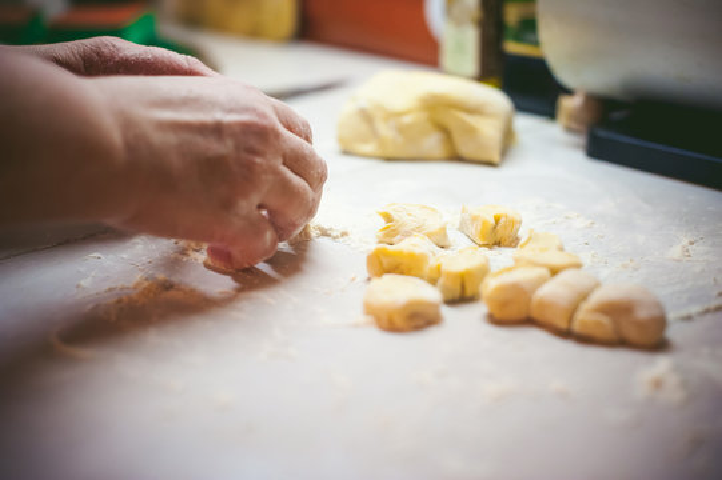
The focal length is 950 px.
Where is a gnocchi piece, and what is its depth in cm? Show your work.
Location: (621, 316)
Endpoints: (574, 314), (666, 320)
Size in pixels = √((666 - 574)² + (320 - 314)²) = 92 px
Actual size ≈ 4.6 cm
Distance = focal length × actual size / size in pixels = 950 × 4.6 / 92 = 47.5 cm
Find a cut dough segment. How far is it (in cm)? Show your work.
Location: (426, 118)
Endpoints: (340, 115), (511, 120)
Size in pixels = √((511 - 340)² + (120 - 115)²) = 171 px
Actual size ≈ 12.9 cm
Distance = focal length × actual size / size in pixels = 950 × 12.9 / 171 = 71.7 cm
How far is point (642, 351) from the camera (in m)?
0.470
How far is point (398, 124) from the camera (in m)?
0.715
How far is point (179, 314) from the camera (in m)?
0.503
